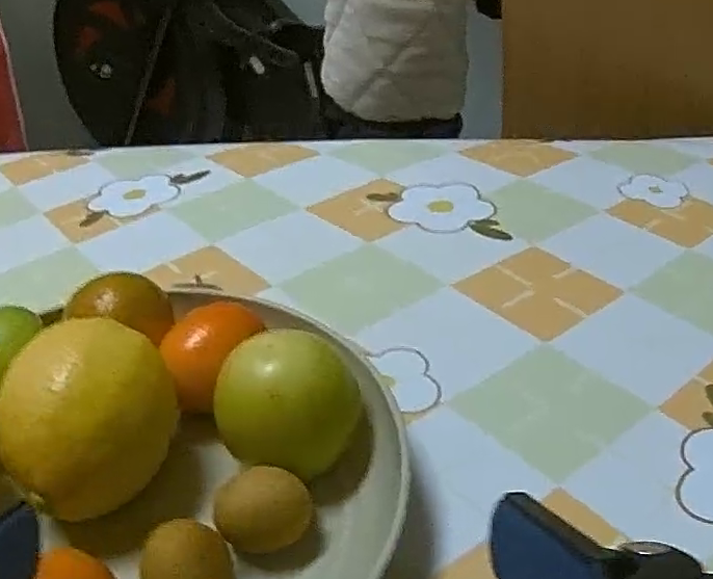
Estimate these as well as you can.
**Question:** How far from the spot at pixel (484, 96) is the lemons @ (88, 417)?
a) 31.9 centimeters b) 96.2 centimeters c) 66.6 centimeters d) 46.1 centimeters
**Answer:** b

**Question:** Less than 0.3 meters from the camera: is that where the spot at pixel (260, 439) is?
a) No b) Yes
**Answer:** b

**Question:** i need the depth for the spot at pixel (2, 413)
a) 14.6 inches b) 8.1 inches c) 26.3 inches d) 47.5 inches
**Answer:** b

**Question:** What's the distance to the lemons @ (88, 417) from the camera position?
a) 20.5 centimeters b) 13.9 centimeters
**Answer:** a

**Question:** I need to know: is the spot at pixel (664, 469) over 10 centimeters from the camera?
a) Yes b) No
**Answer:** a

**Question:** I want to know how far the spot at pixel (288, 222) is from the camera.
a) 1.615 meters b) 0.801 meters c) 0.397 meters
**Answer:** c

